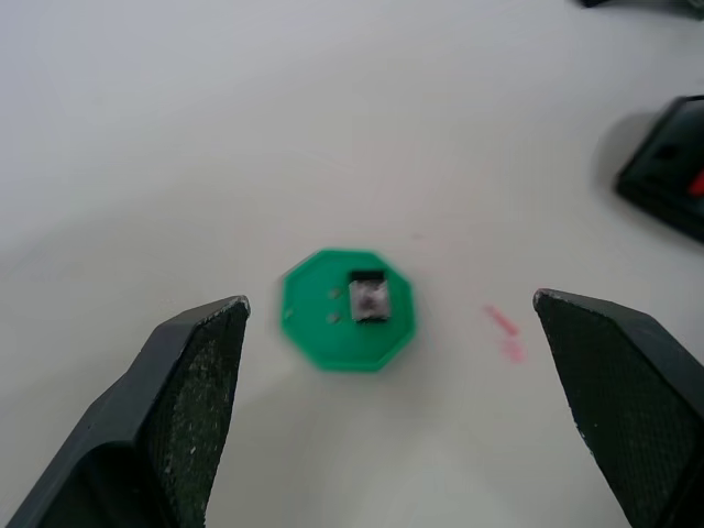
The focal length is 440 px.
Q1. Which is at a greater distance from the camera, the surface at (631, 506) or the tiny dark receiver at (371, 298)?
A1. tiny dark receiver at (371, 298)

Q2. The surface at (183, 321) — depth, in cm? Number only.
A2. 7.7

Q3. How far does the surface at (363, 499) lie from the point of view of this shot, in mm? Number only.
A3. 113

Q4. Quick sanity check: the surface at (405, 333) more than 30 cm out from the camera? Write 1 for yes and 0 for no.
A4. 0

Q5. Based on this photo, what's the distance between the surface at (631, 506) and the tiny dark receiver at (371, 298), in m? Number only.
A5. 0.092

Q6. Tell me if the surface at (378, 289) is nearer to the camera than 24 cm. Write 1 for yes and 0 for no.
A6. 1

